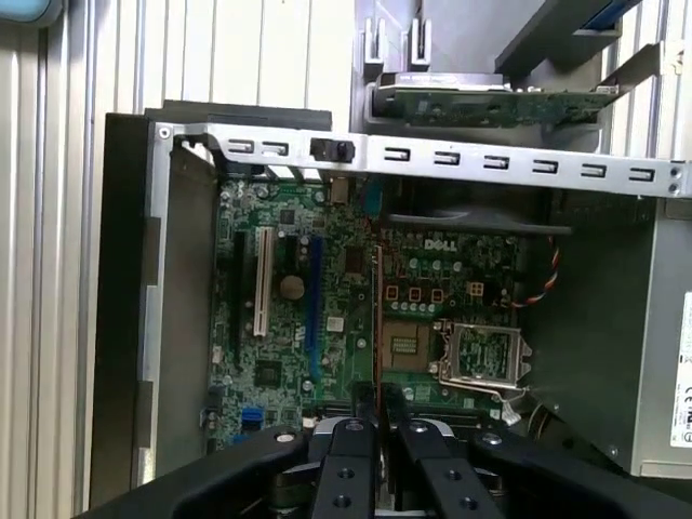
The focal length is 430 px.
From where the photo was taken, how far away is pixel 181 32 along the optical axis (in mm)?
347

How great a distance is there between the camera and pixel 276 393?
0.353 meters

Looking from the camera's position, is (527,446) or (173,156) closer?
(527,446)

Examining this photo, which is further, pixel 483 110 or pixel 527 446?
pixel 483 110

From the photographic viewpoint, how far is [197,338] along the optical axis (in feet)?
1.075

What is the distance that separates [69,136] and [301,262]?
0.720ft

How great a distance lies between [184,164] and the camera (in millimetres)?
276

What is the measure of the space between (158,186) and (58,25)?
0.878 feet

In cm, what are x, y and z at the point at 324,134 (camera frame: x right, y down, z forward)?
(-1.0, -5.7, 18.8)

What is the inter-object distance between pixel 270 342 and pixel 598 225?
0.250 metres

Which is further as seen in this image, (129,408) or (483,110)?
(483,110)

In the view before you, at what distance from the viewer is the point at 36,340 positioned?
0.359 meters

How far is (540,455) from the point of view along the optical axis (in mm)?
98

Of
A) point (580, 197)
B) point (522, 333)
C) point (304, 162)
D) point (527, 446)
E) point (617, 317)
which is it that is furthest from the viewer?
point (522, 333)

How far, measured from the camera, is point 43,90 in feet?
1.147

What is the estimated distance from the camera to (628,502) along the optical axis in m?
0.080

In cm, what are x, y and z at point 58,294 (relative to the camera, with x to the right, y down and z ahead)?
(-24.3, 2.6, 35.8)

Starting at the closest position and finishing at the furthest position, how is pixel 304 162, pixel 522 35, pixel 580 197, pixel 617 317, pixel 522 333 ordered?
pixel 304 162
pixel 617 317
pixel 580 197
pixel 522 35
pixel 522 333

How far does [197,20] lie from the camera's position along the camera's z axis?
13.66 inches

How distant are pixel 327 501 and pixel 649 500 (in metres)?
0.061

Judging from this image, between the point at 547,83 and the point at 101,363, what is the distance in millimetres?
373

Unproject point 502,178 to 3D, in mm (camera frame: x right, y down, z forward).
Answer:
(69, -38, 189)

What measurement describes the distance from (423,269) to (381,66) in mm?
164
